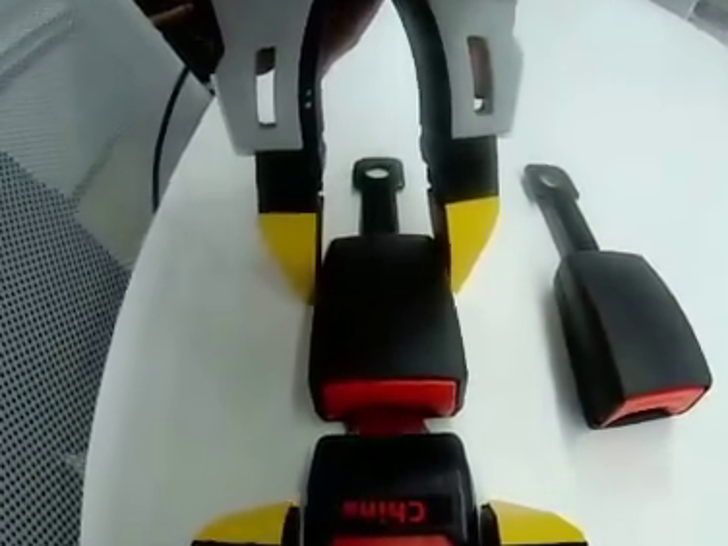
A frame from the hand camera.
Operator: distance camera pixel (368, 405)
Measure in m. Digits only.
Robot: 0.129
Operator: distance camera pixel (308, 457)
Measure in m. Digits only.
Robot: 0.136
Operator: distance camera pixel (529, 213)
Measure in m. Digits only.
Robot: 0.213
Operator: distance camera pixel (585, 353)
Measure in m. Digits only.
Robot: 0.138
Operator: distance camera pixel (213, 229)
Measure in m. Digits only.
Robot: 0.217
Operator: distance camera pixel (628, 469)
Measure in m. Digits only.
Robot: 0.124
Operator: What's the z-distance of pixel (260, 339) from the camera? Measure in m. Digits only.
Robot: 0.170
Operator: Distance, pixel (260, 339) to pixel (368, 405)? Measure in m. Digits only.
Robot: 0.063
